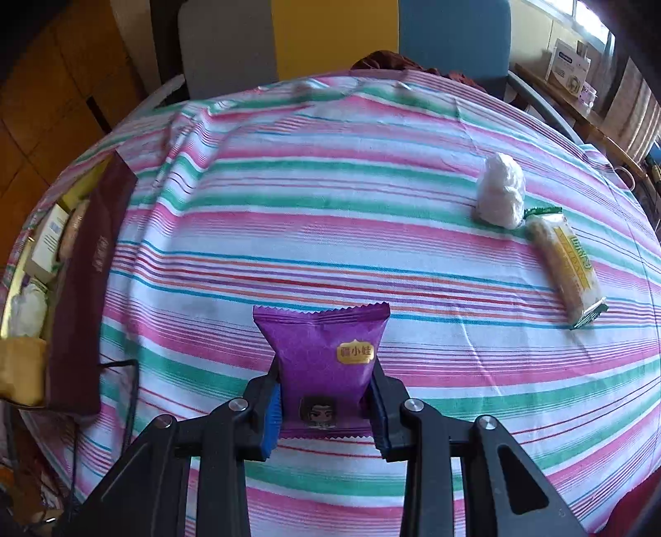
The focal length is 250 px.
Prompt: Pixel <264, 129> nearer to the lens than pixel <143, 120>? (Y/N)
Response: Y.

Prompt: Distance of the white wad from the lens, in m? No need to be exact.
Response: 0.15 meters.

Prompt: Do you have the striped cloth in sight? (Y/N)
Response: Y.

